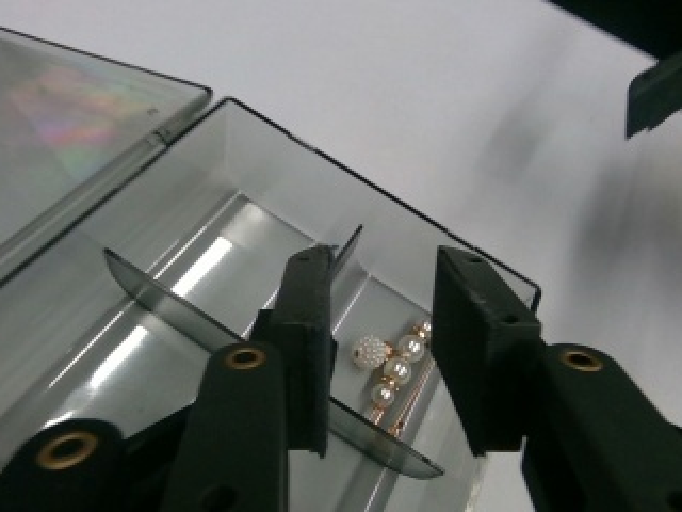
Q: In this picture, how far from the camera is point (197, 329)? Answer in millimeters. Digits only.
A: 147
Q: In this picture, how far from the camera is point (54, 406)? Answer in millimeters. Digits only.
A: 136
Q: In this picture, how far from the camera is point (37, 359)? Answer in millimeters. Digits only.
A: 138
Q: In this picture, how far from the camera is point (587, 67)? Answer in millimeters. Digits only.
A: 317
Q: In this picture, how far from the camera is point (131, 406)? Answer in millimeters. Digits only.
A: 141
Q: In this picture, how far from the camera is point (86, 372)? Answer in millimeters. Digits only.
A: 143
